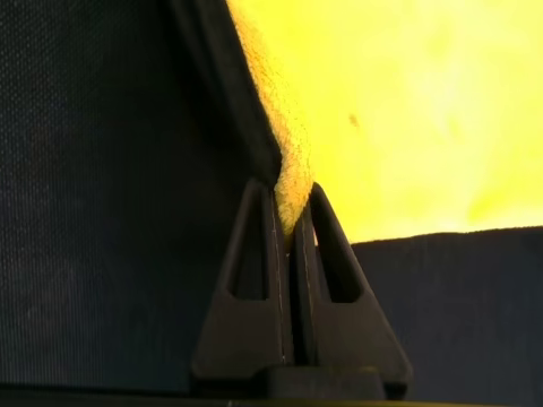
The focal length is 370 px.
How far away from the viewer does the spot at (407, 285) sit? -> approx. 23 cm
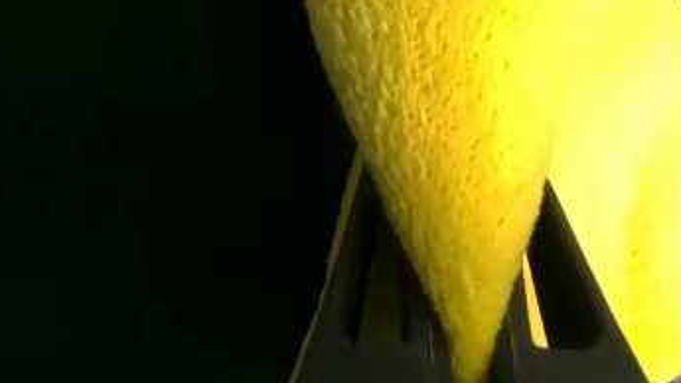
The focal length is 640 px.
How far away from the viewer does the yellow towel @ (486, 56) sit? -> approx. 7 cm
